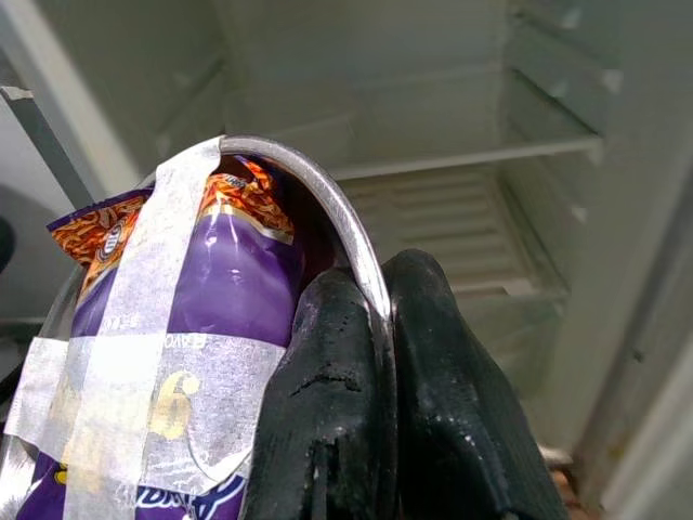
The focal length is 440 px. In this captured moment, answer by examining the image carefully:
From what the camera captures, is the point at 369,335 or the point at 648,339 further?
the point at 648,339

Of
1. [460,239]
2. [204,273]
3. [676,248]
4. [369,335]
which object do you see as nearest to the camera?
[369,335]

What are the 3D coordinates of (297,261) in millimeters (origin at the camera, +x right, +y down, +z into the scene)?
(-13, 1, 123)

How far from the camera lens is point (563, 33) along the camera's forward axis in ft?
1.342

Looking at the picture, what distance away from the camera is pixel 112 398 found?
112mm

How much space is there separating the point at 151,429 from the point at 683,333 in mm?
367

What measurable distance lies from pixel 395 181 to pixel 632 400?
0.388 meters

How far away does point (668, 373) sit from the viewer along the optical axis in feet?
1.111

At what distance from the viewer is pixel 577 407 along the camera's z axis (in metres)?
0.471

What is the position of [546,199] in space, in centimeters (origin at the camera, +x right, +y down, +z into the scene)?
(22.5, -6.5, 48.3)

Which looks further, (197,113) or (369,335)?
(197,113)

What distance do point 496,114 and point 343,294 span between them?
23.00 inches

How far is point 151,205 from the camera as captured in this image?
137 mm

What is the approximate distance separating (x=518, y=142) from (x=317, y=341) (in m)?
0.548

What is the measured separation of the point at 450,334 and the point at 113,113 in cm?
31.4

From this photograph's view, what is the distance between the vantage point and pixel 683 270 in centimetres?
30.4

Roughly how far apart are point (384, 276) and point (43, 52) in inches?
10.70

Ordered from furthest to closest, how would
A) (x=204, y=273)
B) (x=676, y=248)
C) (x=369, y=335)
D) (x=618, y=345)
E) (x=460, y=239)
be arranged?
1. (x=460, y=239)
2. (x=618, y=345)
3. (x=676, y=248)
4. (x=204, y=273)
5. (x=369, y=335)

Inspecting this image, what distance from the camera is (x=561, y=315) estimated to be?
475 mm

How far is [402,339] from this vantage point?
0.069 metres

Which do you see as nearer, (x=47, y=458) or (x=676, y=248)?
(x=47, y=458)

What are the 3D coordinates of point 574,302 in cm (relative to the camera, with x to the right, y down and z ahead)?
(23.8, 4.7, 44.7)

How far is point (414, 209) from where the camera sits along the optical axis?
0.578m
